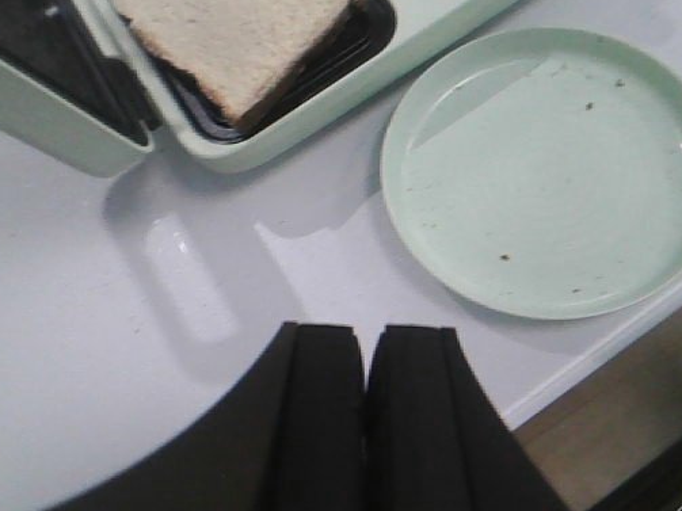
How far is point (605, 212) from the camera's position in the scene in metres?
0.364

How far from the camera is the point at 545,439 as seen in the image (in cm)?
107.2

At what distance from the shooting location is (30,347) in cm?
42.3

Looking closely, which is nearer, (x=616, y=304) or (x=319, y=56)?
(x=616, y=304)

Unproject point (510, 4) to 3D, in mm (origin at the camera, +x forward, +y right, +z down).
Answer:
(399, 104, -154)

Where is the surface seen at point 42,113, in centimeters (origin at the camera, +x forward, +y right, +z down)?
(27.9, -12.3, -5.9)

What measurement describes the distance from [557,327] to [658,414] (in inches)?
32.06

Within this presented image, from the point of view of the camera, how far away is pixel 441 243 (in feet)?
1.247

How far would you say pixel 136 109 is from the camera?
1.196 feet

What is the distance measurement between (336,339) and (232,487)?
0.041 metres

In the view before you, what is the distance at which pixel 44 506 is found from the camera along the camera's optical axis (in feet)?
1.271

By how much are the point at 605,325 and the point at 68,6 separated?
13.95 inches

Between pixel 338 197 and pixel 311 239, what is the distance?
0.103 feet

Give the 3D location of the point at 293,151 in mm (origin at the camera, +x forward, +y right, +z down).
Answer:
(430, -31, -68)

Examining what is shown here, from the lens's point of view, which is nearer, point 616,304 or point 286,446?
point 286,446

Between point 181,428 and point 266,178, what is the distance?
6.24 inches

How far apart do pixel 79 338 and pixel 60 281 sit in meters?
0.042

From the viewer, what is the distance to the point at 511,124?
1.294ft

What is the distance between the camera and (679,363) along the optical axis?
1057 millimetres

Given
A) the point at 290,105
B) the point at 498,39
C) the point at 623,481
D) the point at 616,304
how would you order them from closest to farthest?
the point at 616,304
the point at 290,105
the point at 498,39
the point at 623,481

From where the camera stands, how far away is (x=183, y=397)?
15.39 inches

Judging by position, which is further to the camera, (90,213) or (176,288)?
(90,213)

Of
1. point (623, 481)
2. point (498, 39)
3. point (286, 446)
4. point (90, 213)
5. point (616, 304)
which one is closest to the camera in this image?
point (286, 446)
